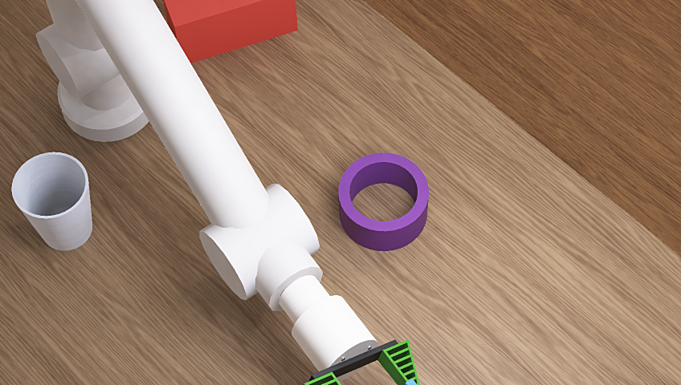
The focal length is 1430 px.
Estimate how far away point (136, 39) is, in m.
1.40
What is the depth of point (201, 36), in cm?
170.1
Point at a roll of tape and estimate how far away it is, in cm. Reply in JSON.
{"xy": [383, 173], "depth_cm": 163.1}
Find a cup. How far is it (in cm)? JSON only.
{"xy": [55, 195], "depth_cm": 161.8}
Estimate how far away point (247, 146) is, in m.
1.68
